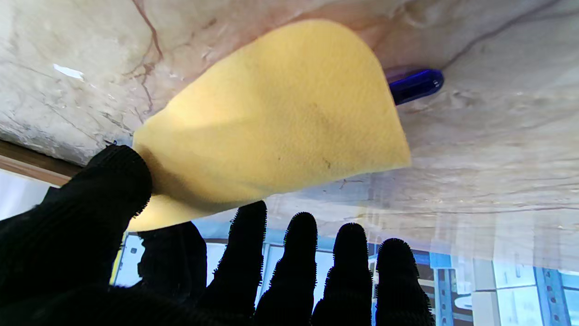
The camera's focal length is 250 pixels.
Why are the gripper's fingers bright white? The gripper's fingers are actually black, not white.
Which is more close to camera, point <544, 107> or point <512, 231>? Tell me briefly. point <544, 107>
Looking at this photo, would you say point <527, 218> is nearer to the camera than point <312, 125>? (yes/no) No
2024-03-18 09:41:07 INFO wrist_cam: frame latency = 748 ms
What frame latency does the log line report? 748 ms
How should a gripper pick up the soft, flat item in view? Pinch it by an edge
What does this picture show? A black gripper with finger-like digits is at a yellow cloth on a glossy marbled surface, with a blue object partly hidden beneath the cloth.
